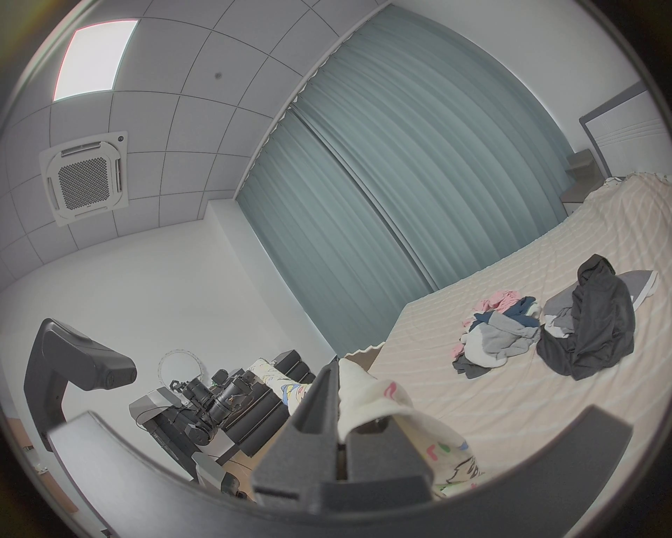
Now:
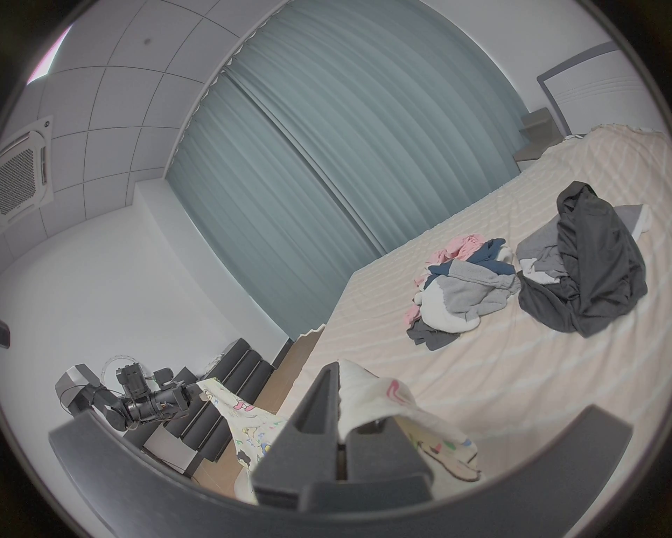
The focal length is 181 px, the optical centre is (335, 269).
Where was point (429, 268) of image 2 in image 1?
[475, 315]
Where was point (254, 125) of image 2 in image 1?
[323, 163]
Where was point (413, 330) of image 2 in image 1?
[457, 363]
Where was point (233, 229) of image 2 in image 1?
[298, 253]
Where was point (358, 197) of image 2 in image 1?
[416, 236]
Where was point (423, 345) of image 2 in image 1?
[463, 374]
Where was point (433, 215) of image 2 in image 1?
[483, 254]
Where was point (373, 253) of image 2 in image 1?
[426, 287]
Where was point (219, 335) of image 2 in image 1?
[273, 344]
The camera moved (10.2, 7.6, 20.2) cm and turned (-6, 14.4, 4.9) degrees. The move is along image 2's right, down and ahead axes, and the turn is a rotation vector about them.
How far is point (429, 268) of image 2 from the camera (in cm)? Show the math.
Match in image 1: (475, 315)
Lens distortion: too large to triangulate
Depth ≈ 53.7 cm
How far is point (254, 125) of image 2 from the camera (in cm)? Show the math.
Match in image 1: (323, 163)
Lens distortion: too large to triangulate
Depth ≈ 127.1 cm
